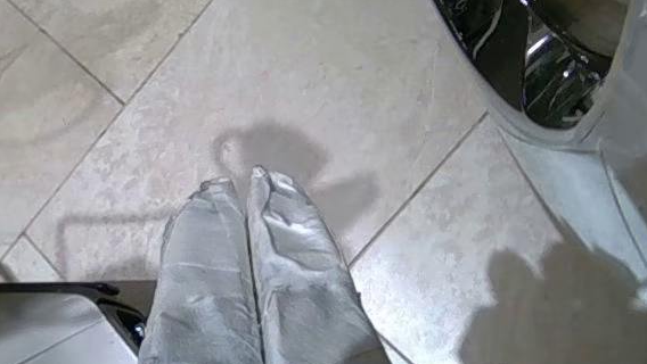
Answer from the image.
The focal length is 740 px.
Tell me how far into the scene the point at (295, 156) sits, measured from the camera. Report lengths in centimeters. 83.5 centimetres
From the camera, how far is the point at (105, 77)? Report lengths in centimeters. 92.2 centimetres
Estimate how far from the lens the point at (129, 191) is. Report lengths in centimeters. 87.4 centimetres
I want to know how far the point at (329, 84) is from the camera. Report lengths in centimeters. 84.6 centimetres
